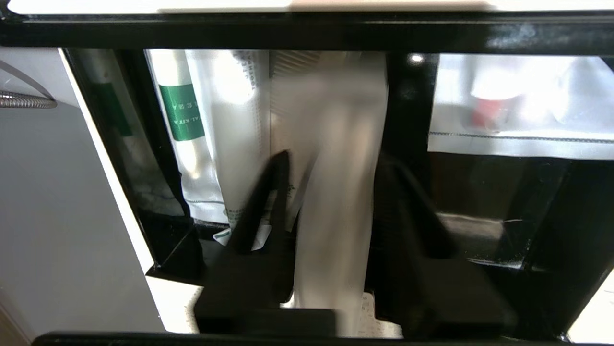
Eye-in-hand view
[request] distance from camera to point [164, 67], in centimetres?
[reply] Maybe 13.6 cm.
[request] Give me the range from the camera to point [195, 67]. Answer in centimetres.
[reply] That's 12.5 cm.
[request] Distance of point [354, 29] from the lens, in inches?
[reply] About 3.0 in from the camera.
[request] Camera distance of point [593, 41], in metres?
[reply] Around 0.066 m.
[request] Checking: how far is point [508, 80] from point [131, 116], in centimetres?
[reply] 16.2 cm
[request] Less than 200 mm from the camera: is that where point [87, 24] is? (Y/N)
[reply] Y
